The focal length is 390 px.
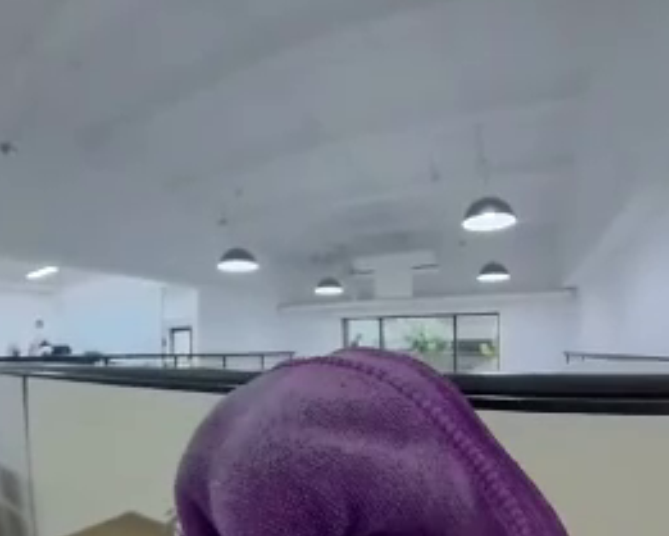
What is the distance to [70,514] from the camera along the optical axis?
68.5 cm

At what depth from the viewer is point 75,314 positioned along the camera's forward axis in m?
5.33

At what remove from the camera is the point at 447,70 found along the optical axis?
3.71m

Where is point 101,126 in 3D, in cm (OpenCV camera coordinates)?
(-254.6, -171.3, 391.3)

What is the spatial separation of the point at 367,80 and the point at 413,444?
427.9 centimetres

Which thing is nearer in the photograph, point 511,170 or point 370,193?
point 511,170

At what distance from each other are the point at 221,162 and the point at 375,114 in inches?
77.65

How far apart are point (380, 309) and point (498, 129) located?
10.460 feet

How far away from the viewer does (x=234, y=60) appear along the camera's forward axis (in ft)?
11.76

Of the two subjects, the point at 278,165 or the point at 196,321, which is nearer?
the point at 278,165

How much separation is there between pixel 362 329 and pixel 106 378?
5.80 meters

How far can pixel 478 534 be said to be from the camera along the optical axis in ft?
0.30

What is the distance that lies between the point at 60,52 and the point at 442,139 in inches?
158.68

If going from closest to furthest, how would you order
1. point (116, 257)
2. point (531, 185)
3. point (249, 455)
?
point (249, 455) → point (531, 185) → point (116, 257)

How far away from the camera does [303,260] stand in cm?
670.1

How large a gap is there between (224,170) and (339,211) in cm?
179.1

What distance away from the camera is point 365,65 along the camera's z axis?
12.258 ft

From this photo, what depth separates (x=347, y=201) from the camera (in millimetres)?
5730

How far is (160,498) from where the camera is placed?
575 millimetres

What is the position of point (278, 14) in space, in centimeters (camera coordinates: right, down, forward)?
(-41.3, -222.5, 319.5)

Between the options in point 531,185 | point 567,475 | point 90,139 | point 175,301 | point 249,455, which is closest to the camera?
point 249,455

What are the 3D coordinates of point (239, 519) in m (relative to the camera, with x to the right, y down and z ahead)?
(-0.022, 0.062, 0.080)

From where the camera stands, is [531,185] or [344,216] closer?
[531,185]
